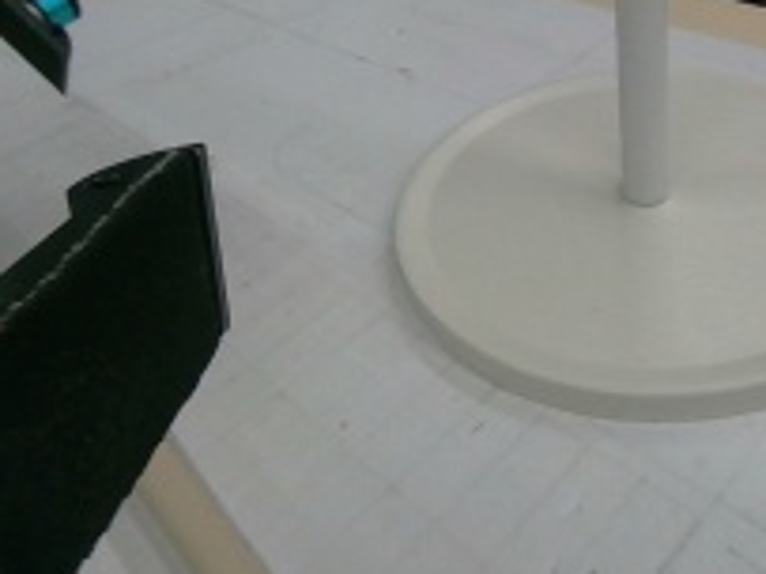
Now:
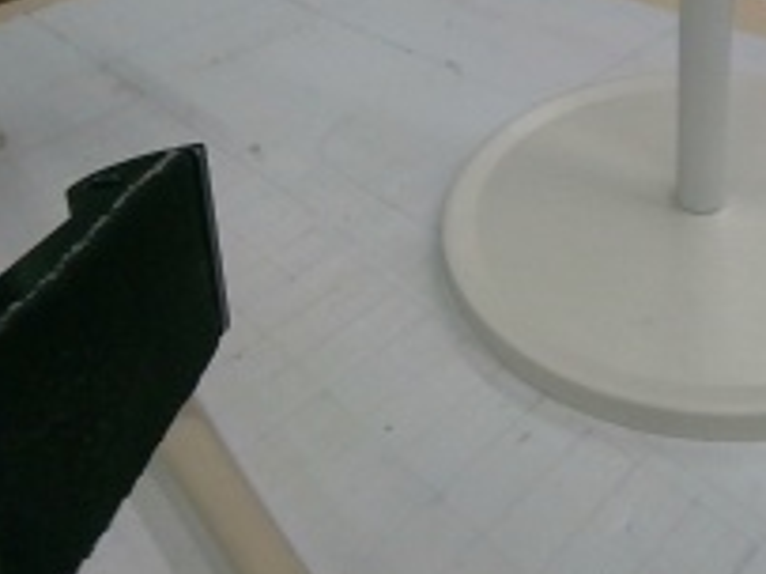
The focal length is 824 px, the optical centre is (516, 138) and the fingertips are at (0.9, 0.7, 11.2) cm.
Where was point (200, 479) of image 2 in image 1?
[157, 483]
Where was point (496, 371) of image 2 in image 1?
[448, 366]
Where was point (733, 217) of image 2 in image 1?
[678, 207]
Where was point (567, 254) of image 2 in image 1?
[517, 250]
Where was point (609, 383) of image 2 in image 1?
[558, 371]
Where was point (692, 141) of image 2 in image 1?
[634, 135]
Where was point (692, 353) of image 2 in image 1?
[638, 339]
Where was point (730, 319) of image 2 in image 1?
[674, 305]
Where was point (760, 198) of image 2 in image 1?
[703, 188]
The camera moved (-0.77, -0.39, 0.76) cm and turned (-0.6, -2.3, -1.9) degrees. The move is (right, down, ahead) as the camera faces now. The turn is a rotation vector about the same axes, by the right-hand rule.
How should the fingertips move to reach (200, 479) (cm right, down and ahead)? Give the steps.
Same point in image 1: (157, 483)
Lens distortion: small
Corrected for the turn = (157, 483) rotated by (0.6, 2.3, 1.9) degrees = (186, 456)
Disparity in y = 456 - 479 = -23 px
Pixels from centre = 456 - 138 = 318 px
Depth = (focal length · move down - pixels from centre · move ahead) / disparity = (824 · (-0.39) - 318 · 0.76) / (-23) = (-321.36 - 241.68) / (-23) = -563.04 / (-23) = 24.5 cm
Right of the camera = (x - centre x) · depth / focal length = (200 - 516) · 24.5 / 824 = -9.4 cm
Down from the camera = (y - centre y) · depth / focal length = (479 - 138) · 24.5 / 824 = 10.1 cm
From the fingertips = (right, down, depth) - fingertips = (-9.4, 10.1, 24.5) - (0.9, 0.7, 11.2) = (-10.3, 9.4, 13.3) cm
Between the fingers? no
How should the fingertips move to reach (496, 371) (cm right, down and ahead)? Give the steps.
Same point in image 1: (448, 366)
Lens distortion: small
Corrected for the turn = (448, 366) rotated by (0.6, 2.3, 1.9) degrees = (474, 354)
Disparity in x = 474 - 496 = -22 px
Pixels from centre = 474 - 516 = -42 px
Depth = (focal length · move right - pixels from centre · move ahead) / disparity = (824 · (-0.77) - (-42) · 0.76) / (-22) = (-634.48 - (-31.92)) / (-22) = -602.56 / (-22) = 27.4 cm
Right of the camera = (x - centre x) · depth / focal length = (496 - 516) · 27.4 / 824 = -0.7 cm
Down from the camera = (y - centre y) · depth / focal length = (371 - 138) · 27.4 / 824 = 7.7 cm
From the fingertips = (right, down, depth) - fingertips = (-0.7, 7.7, 27.4) - (0.9, 0.7, 11.2) = (-1.6, 7.0, 16.2) cm
Between the fingers? no
